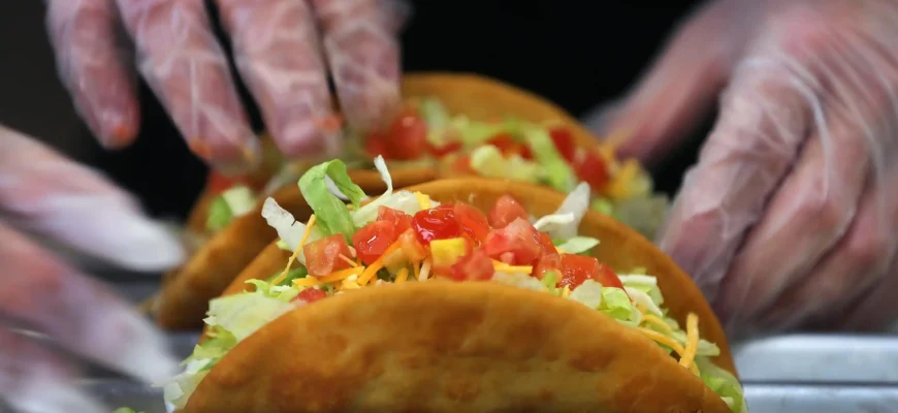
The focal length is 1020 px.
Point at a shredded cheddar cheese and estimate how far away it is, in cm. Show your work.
Location: (296, 251)
Edge pixels: (276, 284), (314, 215)
Size in the image = √((314 - 276)² + (284 - 215)²) = 79 px
Real size ≈ 2.3 cm
Distance from the camera = focal length × real size / size in the image = 1020 × 2.3 / 79 = 29.7 cm
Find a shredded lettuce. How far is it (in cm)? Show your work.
Location: (327, 200)
Edge pixels: (320, 164), (348, 242)
Size in the image = √((348 - 320)² + (242 - 164)²) = 83 px
Real size ≈ 2.4 cm
Distance from the camera = focal length × real size / size in the image = 1020 × 2.4 / 83 = 29.5 cm
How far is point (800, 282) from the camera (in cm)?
38.4
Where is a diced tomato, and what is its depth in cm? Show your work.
Location: (585, 272)
Edge pixels: (560, 266), (619, 279)
Size in the image = √((619 - 560)² + (279 - 266)²) = 60 px
Real size ≈ 1.7 cm
Distance from the camera = focal length × real size / size in the image = 1020 × 1.7 / 60 = 28.9 cm
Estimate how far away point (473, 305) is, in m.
0.27
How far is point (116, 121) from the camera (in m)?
0.34
